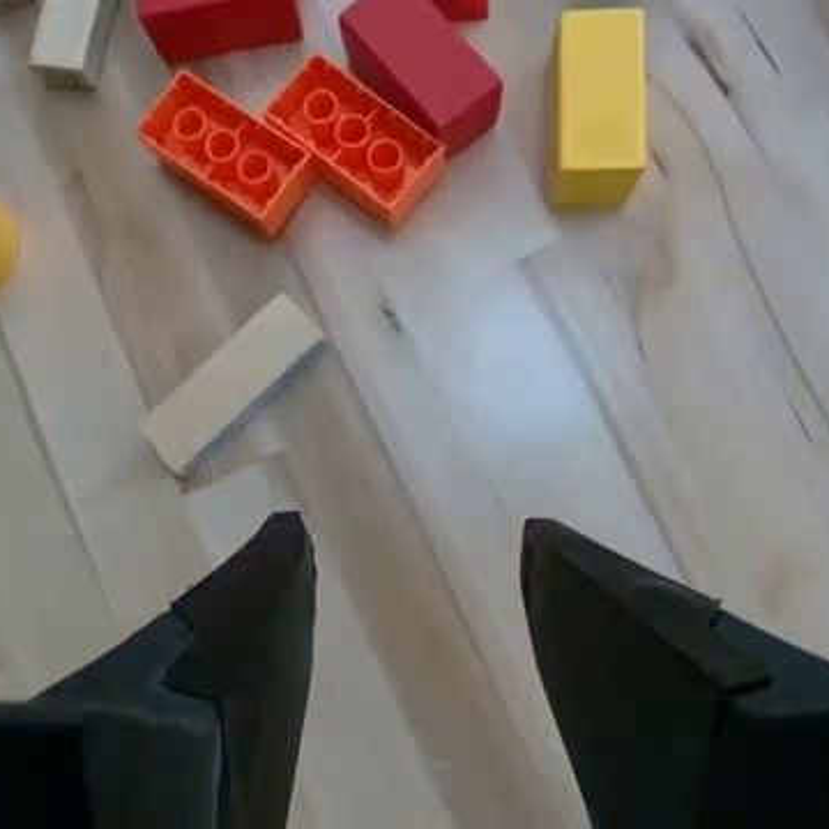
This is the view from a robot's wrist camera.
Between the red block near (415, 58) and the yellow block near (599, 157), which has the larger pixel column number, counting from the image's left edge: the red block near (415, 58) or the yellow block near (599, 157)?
the yellow block

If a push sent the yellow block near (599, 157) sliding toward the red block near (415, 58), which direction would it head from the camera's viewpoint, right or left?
left

